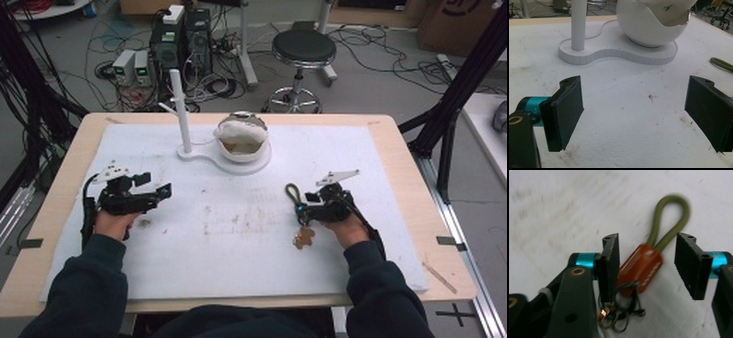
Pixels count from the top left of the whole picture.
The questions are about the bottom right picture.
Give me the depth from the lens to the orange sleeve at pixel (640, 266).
I'd estimate 10.8cm.
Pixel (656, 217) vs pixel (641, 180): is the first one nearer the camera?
Yes.
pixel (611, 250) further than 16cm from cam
No.
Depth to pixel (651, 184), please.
Looks like 16.0cm.
